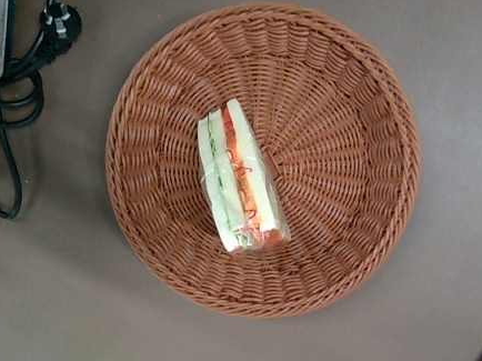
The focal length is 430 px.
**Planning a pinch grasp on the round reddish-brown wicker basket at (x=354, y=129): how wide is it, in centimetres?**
Approximately 29.0 centimetres.

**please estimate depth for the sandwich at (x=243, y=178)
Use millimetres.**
It's about 362 millimetres away.

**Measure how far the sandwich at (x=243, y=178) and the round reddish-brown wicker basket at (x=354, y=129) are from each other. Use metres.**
0.137 metres

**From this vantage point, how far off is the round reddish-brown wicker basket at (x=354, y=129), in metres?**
It's 0.427 metres away.

